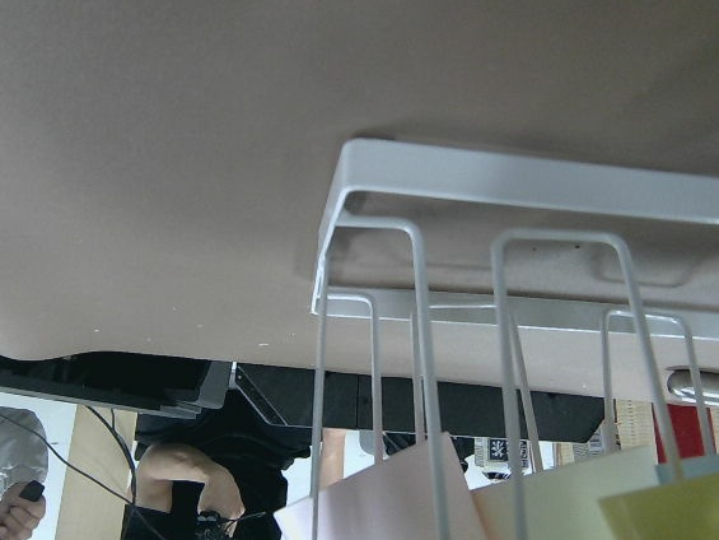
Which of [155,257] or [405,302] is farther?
[405,302]

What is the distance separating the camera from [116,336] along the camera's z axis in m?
0.398

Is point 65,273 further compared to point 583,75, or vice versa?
point 65,273

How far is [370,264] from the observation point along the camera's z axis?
0.249 m

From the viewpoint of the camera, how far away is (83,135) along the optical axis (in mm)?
160

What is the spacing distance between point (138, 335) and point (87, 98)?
27.4cm

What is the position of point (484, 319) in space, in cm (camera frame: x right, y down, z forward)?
(6.1, 2.4, 28.9)

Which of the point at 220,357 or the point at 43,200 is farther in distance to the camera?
the point at 220,357

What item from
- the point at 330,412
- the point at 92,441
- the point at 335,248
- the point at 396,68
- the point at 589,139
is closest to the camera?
the point at 396,68

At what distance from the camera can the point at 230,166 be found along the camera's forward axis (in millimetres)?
174

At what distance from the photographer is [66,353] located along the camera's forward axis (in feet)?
1.436

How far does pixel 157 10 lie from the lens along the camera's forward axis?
0.382 feet

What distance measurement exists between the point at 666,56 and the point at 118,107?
4.97 inches

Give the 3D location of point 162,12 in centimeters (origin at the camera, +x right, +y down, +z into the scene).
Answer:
(-3.8, -5.0, 11.6)

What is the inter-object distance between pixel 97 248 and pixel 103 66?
0.125m

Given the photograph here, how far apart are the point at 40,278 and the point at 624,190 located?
0.833 feet

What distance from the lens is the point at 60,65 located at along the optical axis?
0.436 feet

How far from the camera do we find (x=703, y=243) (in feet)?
0.703

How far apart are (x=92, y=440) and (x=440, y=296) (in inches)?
35.03

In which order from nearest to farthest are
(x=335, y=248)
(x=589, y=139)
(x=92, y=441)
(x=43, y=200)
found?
(x=589, y=139), (x=43, y=200), (x=335, y=248), (x=92, y=441)

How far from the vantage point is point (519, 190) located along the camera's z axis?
15.8 centimetres

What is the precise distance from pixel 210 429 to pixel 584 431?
113.1 cm

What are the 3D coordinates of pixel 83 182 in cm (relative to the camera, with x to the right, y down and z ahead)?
(-8.7, -2.7, 18.7)
